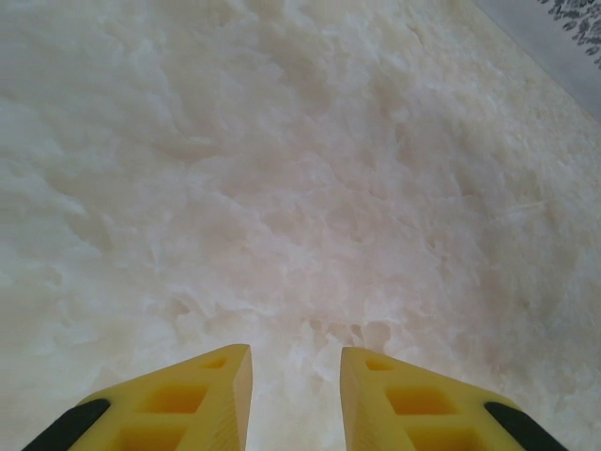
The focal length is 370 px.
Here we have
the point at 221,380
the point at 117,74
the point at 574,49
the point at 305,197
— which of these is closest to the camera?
the point at 221,380

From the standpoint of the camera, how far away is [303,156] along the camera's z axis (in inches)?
11.12

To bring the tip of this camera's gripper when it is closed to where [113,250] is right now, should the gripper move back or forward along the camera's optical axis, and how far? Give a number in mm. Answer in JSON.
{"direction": "forward", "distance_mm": 112}

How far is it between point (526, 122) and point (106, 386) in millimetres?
524

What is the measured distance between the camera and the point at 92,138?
21.1 centimetres

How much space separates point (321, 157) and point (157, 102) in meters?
0.125

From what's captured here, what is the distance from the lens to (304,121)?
0.947 ft

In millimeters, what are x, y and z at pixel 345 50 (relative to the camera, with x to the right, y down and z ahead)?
(45, -158, 325)

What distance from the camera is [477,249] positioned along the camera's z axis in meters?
0.369

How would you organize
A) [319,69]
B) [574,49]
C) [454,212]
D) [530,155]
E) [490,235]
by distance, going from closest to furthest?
[319,69] → [454,212] → [490,235] → [530,155] → [574,49]

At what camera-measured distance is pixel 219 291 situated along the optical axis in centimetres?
23.2

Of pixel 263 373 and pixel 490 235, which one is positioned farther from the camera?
pixel 490 235

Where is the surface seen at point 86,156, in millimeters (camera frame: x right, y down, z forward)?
(-117, -41, 207)

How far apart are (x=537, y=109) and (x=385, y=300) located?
0.379 m

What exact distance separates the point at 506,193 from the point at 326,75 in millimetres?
253

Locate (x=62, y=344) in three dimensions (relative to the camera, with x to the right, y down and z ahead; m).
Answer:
(-0.118, 0.059, 0.187)

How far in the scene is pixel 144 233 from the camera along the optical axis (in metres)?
0.216

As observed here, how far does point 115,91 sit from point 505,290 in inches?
15.47

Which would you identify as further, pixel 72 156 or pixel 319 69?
pixel 319 69

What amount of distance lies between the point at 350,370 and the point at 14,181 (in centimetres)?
19.9

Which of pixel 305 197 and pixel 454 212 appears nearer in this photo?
pixel 305 197

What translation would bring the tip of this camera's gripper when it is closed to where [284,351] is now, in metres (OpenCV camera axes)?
(-0.008, 0.048, 0.153)

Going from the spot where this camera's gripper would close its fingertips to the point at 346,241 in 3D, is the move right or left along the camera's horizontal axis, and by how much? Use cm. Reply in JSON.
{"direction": "right", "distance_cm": 3.9}

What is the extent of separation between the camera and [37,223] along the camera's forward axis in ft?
0.625

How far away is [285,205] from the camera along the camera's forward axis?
267 mm

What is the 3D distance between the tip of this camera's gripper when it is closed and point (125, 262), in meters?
0.150

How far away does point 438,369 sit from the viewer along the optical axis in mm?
313
